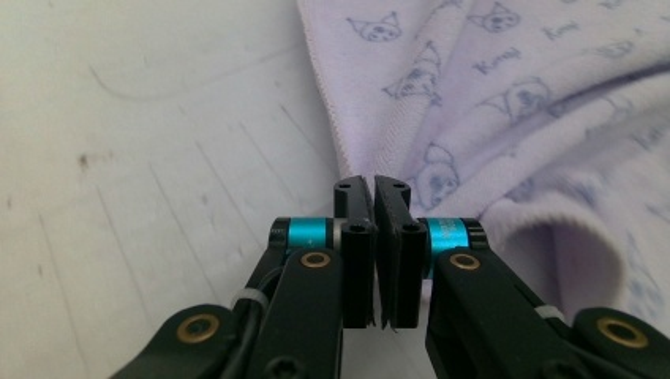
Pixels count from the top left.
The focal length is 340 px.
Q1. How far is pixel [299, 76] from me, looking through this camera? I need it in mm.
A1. 164

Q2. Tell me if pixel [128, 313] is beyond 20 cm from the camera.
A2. No

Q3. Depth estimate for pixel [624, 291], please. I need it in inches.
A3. 3.8

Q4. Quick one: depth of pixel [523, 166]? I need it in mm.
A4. 123

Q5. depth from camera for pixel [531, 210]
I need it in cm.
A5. 10.8

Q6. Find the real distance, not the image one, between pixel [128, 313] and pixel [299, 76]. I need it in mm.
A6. 119

